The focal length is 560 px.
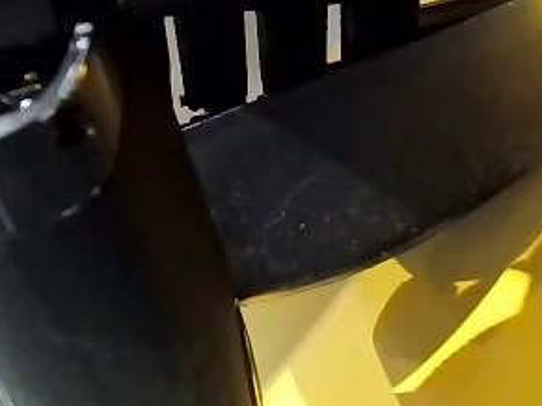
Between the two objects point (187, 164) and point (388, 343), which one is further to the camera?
point (388, 343)

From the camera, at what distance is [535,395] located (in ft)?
0.345

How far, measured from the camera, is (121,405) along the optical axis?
69mm

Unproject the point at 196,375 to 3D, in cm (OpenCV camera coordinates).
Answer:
(-0.9, 2.1, 7.1)

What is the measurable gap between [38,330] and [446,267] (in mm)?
99

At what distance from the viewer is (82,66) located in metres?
0.051

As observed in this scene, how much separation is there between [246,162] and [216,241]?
1.1 cm

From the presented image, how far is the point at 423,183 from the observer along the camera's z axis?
0.261ft

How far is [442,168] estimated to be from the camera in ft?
0.264

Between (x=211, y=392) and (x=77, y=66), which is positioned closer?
(x=77, y=66)

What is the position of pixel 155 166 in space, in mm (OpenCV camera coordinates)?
(-13, -4, 61)

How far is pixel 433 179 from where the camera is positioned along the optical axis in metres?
0.080

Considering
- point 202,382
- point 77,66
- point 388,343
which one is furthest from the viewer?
point 388,343

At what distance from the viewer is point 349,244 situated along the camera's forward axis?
0.255ft

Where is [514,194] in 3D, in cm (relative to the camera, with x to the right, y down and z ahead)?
(5.1, -0.2, 12.2)

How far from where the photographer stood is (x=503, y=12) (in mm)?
82

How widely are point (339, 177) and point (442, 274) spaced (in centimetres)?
7.0

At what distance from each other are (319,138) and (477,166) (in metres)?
0.025

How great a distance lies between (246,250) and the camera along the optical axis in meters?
0.076

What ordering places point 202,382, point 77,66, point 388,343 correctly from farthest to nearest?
point 388,343 → point 202,382 → point 77,66
